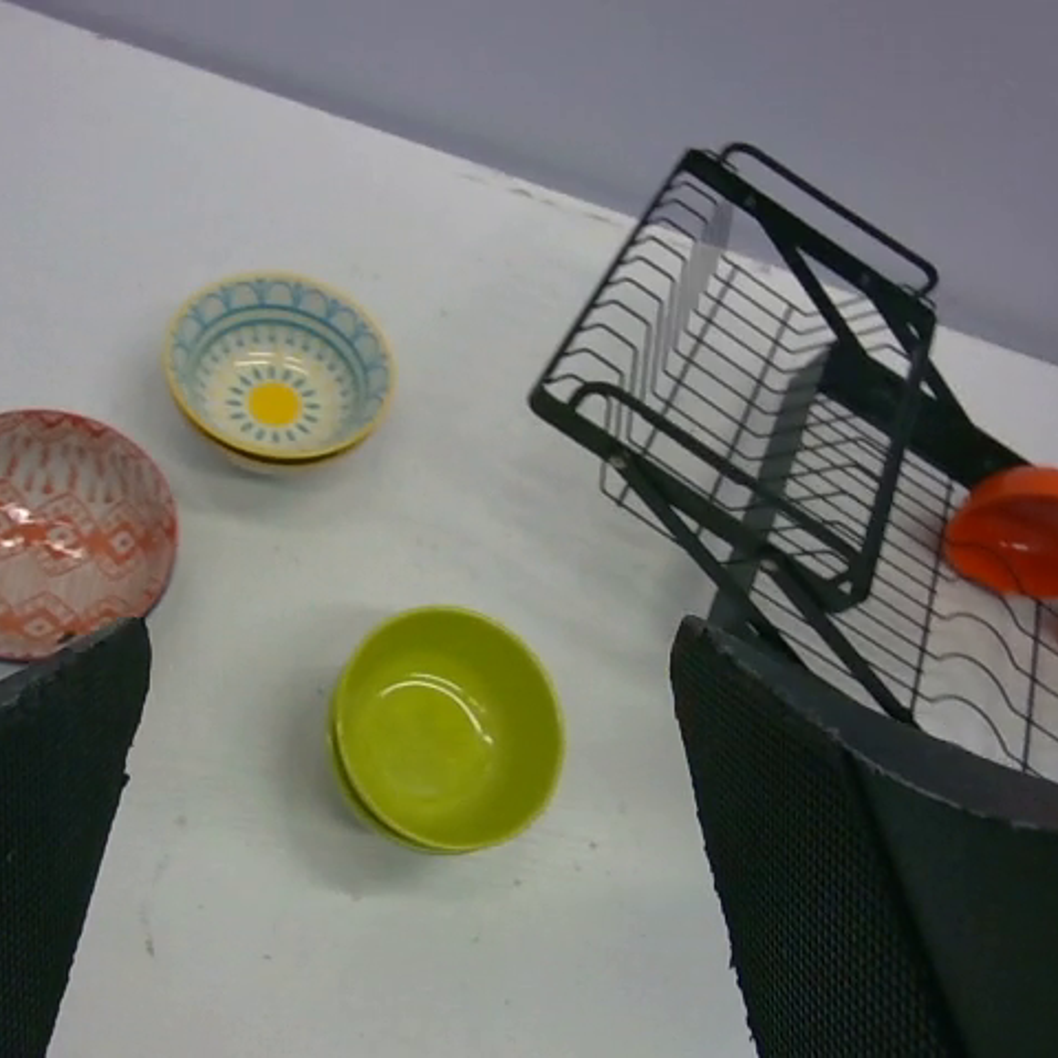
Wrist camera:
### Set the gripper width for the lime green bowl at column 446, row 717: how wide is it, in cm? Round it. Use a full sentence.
The lime green bowl at column 446, row 717 is roughly 11 cm across.

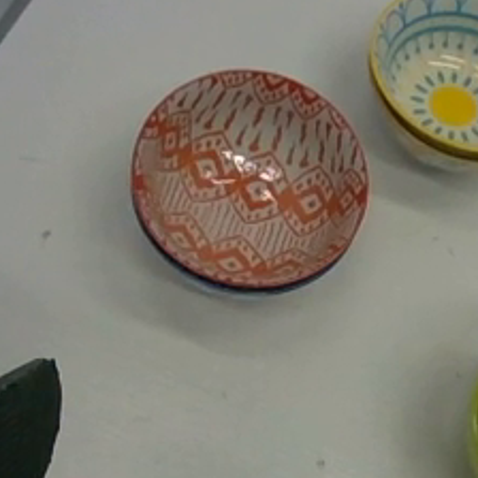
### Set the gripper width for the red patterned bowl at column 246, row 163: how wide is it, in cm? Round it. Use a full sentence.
The red patterned bowl at column 246, row 163 is roughly 12 cm across.

